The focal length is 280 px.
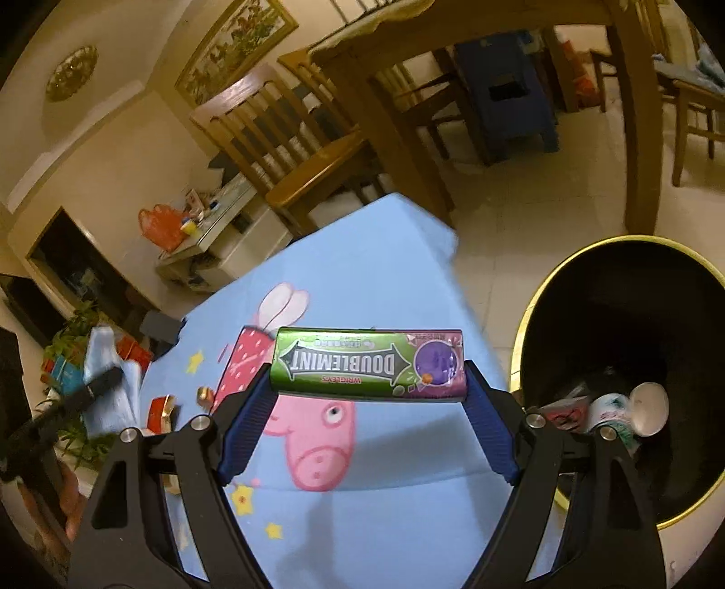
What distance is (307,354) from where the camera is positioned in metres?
0.11

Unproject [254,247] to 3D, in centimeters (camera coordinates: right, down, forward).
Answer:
(-61.0, -24.0, 142.5)

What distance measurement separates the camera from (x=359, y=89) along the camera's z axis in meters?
0.58

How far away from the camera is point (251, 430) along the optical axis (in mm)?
79

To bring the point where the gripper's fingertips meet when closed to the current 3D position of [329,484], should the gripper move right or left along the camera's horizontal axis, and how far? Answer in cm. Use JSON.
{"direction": "left", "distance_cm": 2.5}

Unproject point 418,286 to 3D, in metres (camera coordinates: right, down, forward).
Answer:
(0.045, -0.005, 0.235)

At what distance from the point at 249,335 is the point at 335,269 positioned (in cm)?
13.2

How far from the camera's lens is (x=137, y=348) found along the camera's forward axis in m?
1.58

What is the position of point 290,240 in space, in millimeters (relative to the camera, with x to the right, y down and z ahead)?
(-456, -302, 1603)

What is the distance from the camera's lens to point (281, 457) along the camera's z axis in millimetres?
179

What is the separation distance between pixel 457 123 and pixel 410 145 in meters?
1.34

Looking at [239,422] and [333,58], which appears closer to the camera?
[239,422]

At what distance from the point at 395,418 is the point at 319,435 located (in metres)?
0.06

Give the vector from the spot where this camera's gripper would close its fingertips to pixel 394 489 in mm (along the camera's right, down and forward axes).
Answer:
(15, 78, 2)

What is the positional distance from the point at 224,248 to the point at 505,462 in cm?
151.3

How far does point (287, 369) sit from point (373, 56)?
2.338 ft

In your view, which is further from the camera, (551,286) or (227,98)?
(227,98)

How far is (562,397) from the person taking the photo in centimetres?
26.5

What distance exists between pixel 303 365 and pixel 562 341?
261 mm

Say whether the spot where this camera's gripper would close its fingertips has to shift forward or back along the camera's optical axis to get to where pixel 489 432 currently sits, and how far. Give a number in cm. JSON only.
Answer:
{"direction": "back", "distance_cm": 5.3}

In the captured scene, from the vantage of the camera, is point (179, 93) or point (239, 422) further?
point (179, 93)

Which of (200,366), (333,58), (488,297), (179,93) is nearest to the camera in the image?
(200,366)

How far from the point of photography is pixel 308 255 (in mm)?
360

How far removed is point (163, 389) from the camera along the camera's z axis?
0.37 meters

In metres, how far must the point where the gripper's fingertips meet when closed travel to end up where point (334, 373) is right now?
0.03

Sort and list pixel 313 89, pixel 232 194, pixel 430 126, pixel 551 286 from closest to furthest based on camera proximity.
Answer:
1. pixel 551 286
2. pixel 313 89
3. pixel 430 126
4. pixel 232 194

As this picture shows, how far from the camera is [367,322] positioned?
0.24 m
